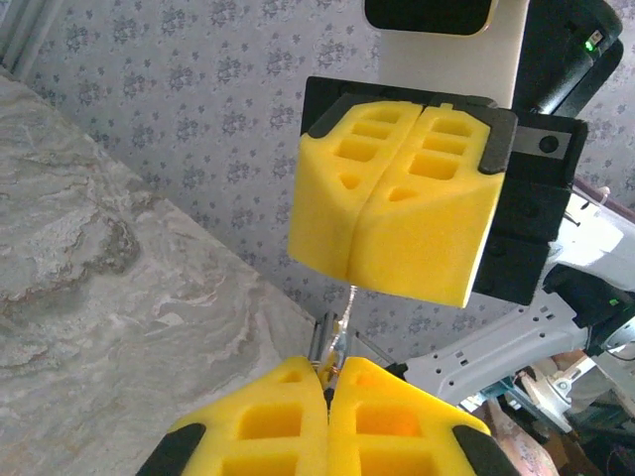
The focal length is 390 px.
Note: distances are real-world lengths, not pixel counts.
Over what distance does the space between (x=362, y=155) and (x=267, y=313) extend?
55.9cm

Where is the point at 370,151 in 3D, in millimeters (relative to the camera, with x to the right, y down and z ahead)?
(12, -22, 97)

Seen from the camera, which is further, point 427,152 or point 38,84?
point 38,84

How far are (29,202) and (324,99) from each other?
47.0cm

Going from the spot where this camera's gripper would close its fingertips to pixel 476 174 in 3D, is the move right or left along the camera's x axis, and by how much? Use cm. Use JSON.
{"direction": "right", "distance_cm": 3.3}

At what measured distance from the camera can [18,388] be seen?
0.313 m

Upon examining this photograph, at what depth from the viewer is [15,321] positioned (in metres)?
0.350

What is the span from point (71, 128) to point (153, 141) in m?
0.127

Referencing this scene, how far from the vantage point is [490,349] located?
0.421 meters

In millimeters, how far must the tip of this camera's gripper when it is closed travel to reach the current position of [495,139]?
75

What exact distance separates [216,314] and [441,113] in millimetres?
490

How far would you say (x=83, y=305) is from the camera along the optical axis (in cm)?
40.9

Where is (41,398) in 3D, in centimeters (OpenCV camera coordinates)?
(-23.4, 13.3, 32.0)

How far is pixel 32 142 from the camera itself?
0.537 m

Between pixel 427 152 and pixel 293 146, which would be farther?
pixel 293 146

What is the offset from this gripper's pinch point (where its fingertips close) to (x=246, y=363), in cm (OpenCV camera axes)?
(-10.2, 13.0, 42.2)

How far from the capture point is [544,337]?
40.8 centimetres

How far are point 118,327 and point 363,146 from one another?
41.4cm

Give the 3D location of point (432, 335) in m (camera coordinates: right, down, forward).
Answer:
(0.222, 0.196, 0.785)

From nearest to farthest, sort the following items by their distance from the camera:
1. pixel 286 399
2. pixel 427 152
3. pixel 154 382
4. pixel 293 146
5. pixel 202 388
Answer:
1. pixel 286 399
2. pixel 427 152
3. pixel 154 382
4. pixel 202 388
5. pixel 293 146

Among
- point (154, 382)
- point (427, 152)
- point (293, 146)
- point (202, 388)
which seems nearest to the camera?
point (427, 152)

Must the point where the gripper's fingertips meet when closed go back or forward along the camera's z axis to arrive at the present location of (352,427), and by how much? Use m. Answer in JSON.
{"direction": "back", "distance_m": 0.030}

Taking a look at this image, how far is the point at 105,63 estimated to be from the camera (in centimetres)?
66.9

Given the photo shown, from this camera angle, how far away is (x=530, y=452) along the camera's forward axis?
71.0cm

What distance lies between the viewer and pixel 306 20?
616mm

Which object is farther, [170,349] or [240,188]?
[240,188]

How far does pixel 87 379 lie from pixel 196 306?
0.598 feet
